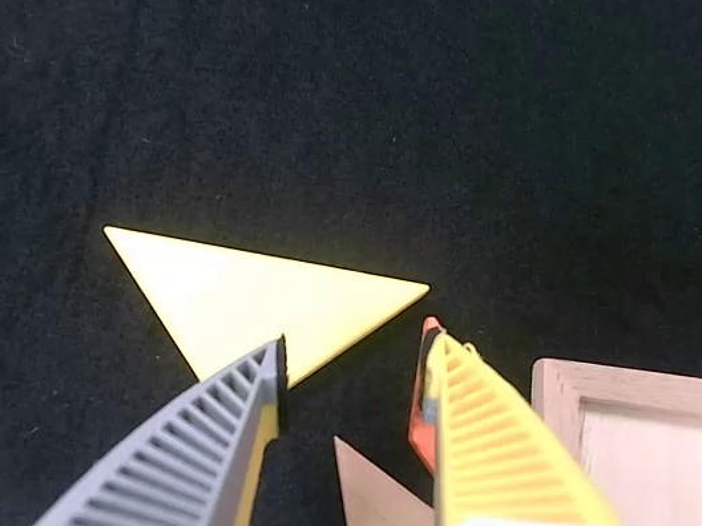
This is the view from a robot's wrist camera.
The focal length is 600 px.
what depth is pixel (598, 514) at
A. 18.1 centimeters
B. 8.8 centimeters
B.
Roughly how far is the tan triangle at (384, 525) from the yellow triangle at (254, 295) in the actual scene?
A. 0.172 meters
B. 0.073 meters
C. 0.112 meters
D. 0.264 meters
B.
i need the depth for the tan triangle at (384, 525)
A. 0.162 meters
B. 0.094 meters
A.
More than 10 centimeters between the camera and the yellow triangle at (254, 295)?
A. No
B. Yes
B.
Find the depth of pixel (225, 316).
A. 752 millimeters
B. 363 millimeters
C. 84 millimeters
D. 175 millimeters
D.
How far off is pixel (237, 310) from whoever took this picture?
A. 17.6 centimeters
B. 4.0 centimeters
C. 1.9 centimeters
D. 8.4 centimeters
A.
